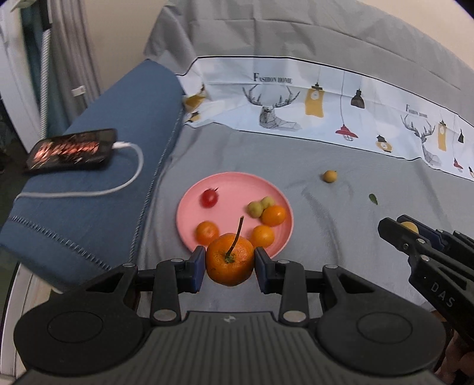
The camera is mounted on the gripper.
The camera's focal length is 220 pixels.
> Say whether the printed cloth at (326, 98) appears up or down from the mandarin at (230, 261) in the image.
up
> Considering only the image's vertical axis, to reach the pink plate at (190, 213), which way does the phone at (71, 150) need to move?
down
> Compared with the pink plate at (190, 213), is the phone at (71, 150) on the right or the left in the picture?
left
> The red cherry tomato at (209, 198) is the goal; which way does the mandarin at (230, 261) move relative to the camera: farther or closer?
farther
> Is the red cherry tomato at (209, 198) less broad than 50 mm?
Yes
> The small green leaf at (373, 199) is where the phone at (71, 150) needs to go. Does it have to move closer to the camera or farther from the camera?
farther
> Camera directions only: what left/right, up/down and forward/back move takes the small green leaf at (373, 199) to the pink plate at (190, 213)? [mm] Count right and down and forward as positive.
-411, 25, -53
> Horizontally in the photo, is the path from the printed cloth at (326, 98) to the mandarin at (230, 261) to the right or to the left?
left
